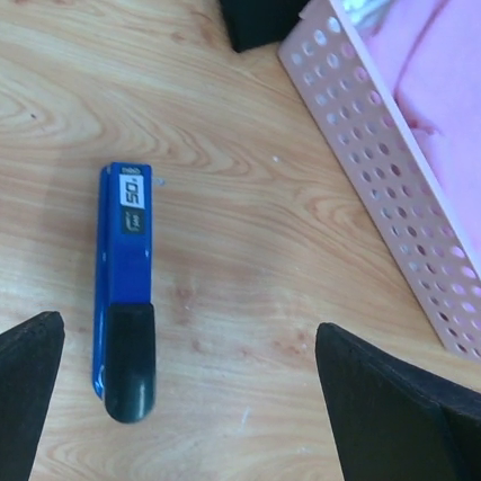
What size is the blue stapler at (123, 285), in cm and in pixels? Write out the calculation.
Physical size ≈ 14.2 cm
Endpoints: (123, 163), (123, 421)
Size in pixels = 421 − 163 = 258 px
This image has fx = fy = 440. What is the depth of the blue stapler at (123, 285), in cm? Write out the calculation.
Depth = focal length × physical size / size in pixels = 440 × 14.2 / 258 = 24.2 cm
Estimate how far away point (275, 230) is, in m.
0.310
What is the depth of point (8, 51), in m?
0.264
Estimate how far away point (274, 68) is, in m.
0.303
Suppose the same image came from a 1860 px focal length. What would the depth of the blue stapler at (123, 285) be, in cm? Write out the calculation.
Depth = focal length × physical size / size in pixels = 1860 × 14.2 / 258 = 102.4 cm
